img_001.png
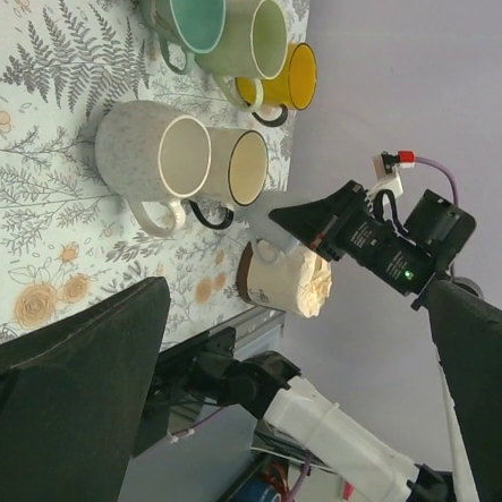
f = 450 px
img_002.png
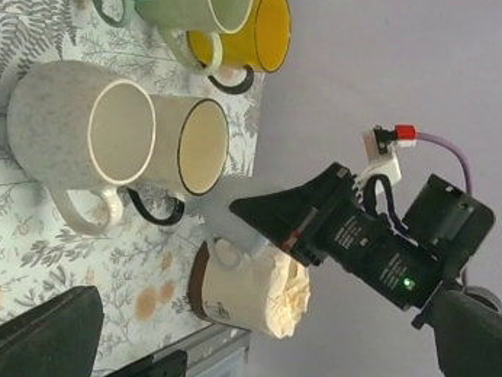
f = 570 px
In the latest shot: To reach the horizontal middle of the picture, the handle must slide right.
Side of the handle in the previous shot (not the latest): left.
